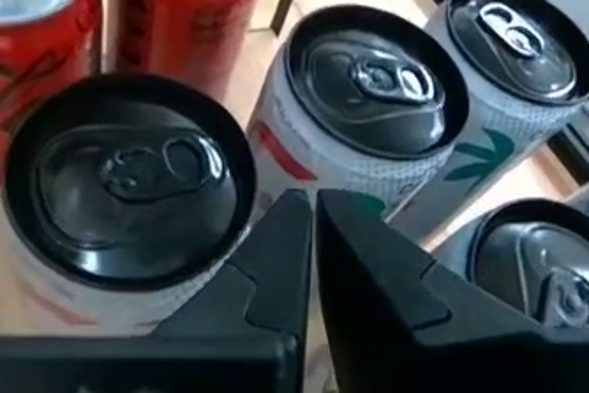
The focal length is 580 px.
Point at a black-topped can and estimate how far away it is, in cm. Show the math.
Pixel: (127, 187)
Edges: (2, 204), (251, 204)
Size in pixels = 251 - 2 = 249 px
True size ~ 5.0 cm
Depth = focal length * true size / size in pixels = 580 * 5.0 / 249 = 11.6 cm
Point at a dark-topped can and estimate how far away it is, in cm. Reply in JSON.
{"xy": [531, 251], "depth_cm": 13.8}
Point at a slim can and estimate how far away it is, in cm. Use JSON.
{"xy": [521, 51], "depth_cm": 18.1}
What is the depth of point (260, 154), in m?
0.17
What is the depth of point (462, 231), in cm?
14.2
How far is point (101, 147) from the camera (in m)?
0.12
